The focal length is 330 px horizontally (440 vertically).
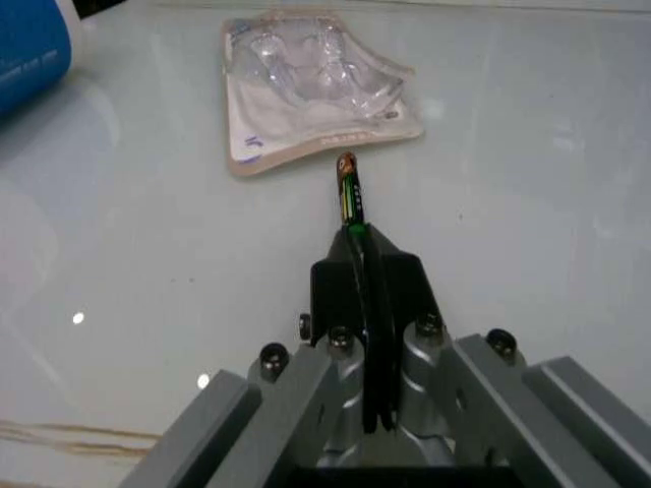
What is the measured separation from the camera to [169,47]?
0.266m

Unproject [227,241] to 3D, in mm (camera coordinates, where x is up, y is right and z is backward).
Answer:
(2, -38, -133)

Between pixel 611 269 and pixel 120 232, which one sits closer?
pixel 611 269

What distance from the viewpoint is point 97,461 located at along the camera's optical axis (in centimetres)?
8.8

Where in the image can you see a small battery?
(346, 190)

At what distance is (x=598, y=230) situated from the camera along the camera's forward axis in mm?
124

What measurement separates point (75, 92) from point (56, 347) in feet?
0.586

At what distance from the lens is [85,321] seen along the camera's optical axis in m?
0.115

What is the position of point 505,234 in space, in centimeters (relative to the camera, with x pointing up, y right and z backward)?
(0.4, 7.1, -12.6)

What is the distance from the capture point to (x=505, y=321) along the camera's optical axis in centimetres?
10.5

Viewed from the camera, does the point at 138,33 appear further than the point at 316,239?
Yes

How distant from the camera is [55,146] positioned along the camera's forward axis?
0.186 metres

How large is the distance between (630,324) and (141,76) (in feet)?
0.934

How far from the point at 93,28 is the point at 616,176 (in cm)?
40.5

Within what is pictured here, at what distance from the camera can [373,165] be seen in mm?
157

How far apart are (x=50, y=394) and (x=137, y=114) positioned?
144 mm

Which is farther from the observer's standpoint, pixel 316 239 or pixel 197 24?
pixel 197 24

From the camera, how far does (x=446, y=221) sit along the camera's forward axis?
0.132 m
